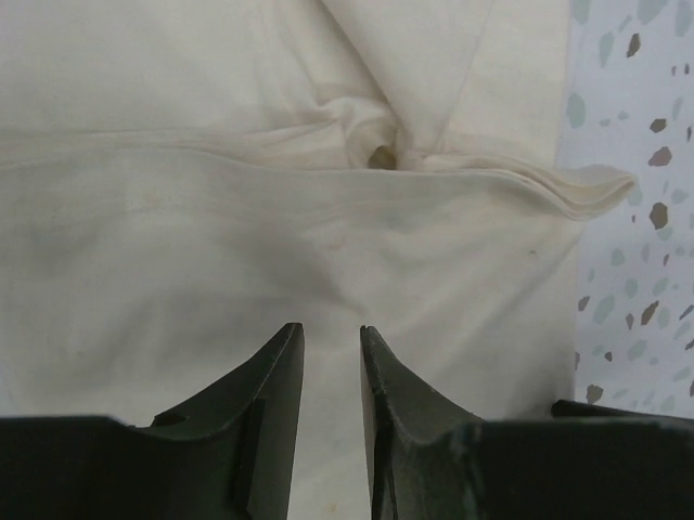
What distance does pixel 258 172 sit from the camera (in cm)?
15.0

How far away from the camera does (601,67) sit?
0.718ft

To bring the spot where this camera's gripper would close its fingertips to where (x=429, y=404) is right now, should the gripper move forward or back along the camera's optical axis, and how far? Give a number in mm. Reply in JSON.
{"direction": "back", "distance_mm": 68}

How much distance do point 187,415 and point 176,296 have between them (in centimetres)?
9.1

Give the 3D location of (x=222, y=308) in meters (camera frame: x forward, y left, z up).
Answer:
(0.163, 0.051, -0.017)

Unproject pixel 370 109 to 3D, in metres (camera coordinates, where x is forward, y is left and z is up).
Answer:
(0.162, -0.006, 0.059)

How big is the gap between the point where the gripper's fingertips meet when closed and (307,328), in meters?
0.030

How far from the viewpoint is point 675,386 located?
1.099 feet

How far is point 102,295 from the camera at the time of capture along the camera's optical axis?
0.148 m

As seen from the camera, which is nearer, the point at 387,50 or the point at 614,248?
the point at 387,50

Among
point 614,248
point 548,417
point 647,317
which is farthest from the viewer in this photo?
point 647,317

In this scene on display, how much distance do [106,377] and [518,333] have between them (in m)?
0.186

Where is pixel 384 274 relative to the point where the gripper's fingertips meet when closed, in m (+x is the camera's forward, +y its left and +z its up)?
(0.031, -0.021, 0.020)

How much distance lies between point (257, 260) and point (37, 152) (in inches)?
3.09

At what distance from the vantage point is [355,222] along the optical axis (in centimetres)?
16.5

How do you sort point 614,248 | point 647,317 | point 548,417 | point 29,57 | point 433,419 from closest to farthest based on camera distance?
1. point 433,419
2. point 29,57
3. point 548,417
4. point 614,248
5. point 647,317

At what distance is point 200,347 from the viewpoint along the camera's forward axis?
0.538 ft

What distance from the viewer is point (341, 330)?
181 mm

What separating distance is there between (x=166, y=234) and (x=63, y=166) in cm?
3.8

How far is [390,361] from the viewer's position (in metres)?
0.106

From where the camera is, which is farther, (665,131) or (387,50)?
(665,131)

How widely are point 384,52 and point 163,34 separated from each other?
2.92 inches

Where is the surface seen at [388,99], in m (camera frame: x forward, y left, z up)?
(0.151, -0.012, 0.059)

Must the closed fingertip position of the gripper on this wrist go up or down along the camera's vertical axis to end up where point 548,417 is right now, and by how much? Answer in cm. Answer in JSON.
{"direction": "down", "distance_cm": 6.3}

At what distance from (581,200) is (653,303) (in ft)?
0.515

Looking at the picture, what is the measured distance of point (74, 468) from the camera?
0.031 m
